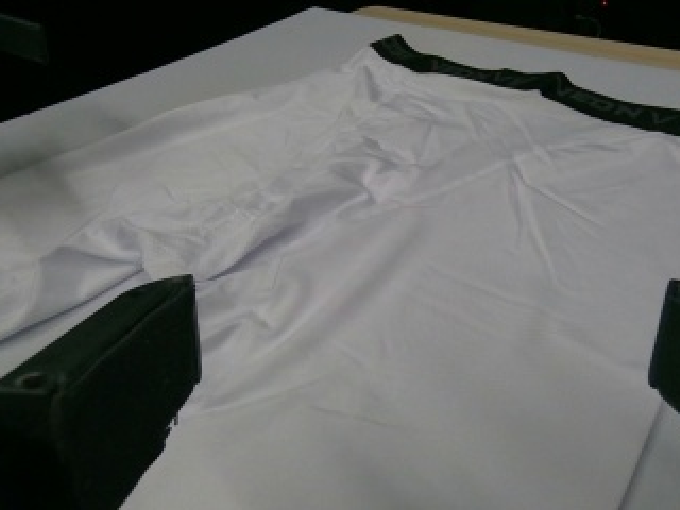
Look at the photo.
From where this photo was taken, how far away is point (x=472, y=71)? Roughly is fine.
39 cm.
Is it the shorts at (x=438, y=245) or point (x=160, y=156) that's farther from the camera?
Point (x=160, y=156).
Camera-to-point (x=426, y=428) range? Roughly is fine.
16 cm.
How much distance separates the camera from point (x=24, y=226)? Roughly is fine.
33 cm.
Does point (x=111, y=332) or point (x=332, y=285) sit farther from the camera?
Point (x=332, y=285).
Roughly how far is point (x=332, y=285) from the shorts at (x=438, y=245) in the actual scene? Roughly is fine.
6 cm.
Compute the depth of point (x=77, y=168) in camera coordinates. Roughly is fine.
38 cm.
